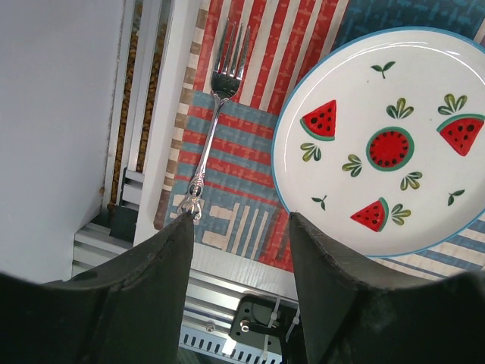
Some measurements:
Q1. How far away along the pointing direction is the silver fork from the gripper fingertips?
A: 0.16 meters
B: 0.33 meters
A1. A

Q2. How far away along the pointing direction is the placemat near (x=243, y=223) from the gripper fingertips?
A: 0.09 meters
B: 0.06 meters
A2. A

